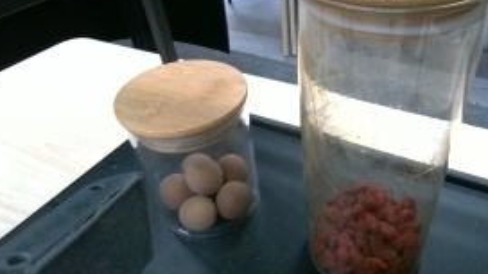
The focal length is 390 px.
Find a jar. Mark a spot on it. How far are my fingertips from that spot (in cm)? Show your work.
Where the fingertips would meet: at (326, 182), depth ≈ 11.2 cm
Jar: at (178, 104), depth ≈ 19.1 cm
Ahead = object depth − fingertip depth = 19.1 − 11.2 = 7.9 cm
Right of the fingertips ≈ -6.6 cm
Down from the fingertips ≈ -3.3 cm
Straight-line distance = √(ahead² + right² + down²) = √(7.9² + (-6.6)² + (-3.3)²) = 10.8 cm
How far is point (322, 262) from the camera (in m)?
0.210
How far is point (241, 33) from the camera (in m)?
1.918
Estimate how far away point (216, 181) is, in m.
0.209
